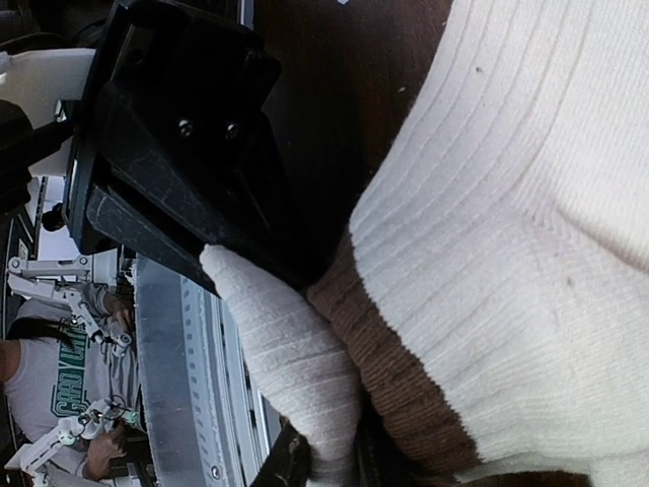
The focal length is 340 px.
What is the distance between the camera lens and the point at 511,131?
63 millimetres

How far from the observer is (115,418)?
0.747 metres

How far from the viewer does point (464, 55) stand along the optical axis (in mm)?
68

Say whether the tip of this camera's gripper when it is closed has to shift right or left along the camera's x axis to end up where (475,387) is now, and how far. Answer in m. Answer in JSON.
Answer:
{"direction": "right", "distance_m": 0.031}

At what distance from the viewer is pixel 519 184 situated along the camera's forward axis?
0.064 meters

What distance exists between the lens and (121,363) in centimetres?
80.5

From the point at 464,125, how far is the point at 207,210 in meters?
0.066

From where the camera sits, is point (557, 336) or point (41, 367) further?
point (41, 367)

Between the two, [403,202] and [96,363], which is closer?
[403,202]

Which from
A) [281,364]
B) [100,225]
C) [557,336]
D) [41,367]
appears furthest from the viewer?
[41,367]

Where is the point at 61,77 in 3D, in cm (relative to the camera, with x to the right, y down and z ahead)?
(-9.5, -5.8, 8.7)

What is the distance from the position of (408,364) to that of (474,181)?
0.150 ft

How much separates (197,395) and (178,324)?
0.071 meters

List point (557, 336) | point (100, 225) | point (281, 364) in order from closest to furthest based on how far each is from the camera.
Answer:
1. point (557, 336)
2. point (281, 364)
3. point (100, 225)

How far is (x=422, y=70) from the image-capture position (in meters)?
0.085

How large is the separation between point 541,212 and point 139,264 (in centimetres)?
58.1

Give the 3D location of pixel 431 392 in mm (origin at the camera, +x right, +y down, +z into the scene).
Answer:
(24, 36, 74)

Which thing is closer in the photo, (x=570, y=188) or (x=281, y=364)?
(x=570, y=188)

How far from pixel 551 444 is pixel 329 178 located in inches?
4.01

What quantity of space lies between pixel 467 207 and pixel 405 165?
0.063 feet

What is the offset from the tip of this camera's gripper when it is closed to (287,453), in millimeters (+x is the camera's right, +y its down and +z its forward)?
(-11, -6, -23)

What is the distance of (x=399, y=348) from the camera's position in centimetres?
8.1

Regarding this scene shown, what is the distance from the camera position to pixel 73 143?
0.323 feet

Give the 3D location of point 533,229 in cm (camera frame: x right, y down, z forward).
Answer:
(4.1, -0.2, 6.1)

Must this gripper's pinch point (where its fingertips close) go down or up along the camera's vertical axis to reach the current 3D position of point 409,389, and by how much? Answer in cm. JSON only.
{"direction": "up", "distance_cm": 1.9}

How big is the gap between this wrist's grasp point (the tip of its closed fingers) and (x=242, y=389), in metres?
0.091

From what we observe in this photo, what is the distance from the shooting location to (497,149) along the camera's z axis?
66mm
